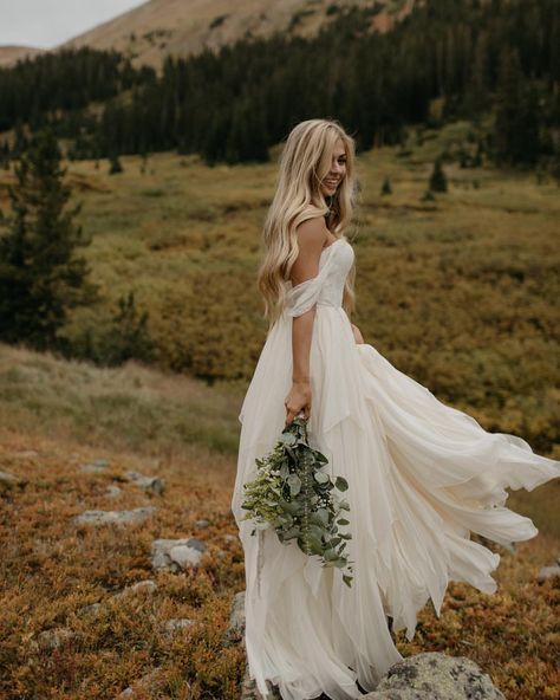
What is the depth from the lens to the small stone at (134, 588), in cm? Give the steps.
Opposite edges: (111, 597), (157, 586)
Actual span across the line of sight ≈ 35.8 cm
Apparent span = √((157 - 111)² + (597 - 586)²) = 47 px
Focal length ≈ 550 px
Distance = focal length · actual span / apparent span = 550 · 35.8 / 47 = 418.9 cm
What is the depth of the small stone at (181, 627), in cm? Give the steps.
Opposite edges: (164, 627), (194, 622)
Actual span across the line of sight ≈ 20.7 cm
Apparent span = √((194 - 164)² + (627 - 622)²) = 30 px
Distance = focal length · actual span / apparent span = 550 · 20.7 / 30 = 379.5 cm
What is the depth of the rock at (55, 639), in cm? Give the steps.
Opposite edges: (33, 646), (76, 635)
Actual span across the line of sight ≈ 28.4 cm
Apparent span = √((76 - 33)² + (646 - 635)²) = 44 px
Distance = focal length · actual span / apparent span = 550 · 28.4 / 44 = 355.0 cm
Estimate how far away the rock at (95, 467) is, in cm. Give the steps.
Opposite edges: (80, 466), (107, 466)
Actual span across the line of sight ≈ 35.3 cm
Apparent span = 107 - 80 = 27 px
Distance = focal length · actual span / apparent span = 550 · 35.3 / 27 = 719.1 cm
